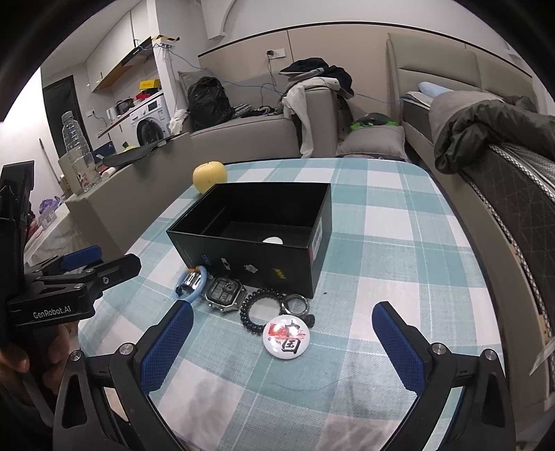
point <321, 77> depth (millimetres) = 1039
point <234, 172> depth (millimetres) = 528
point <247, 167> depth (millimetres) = 542
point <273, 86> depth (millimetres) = 1473
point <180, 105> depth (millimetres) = 1543
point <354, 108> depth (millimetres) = 1550
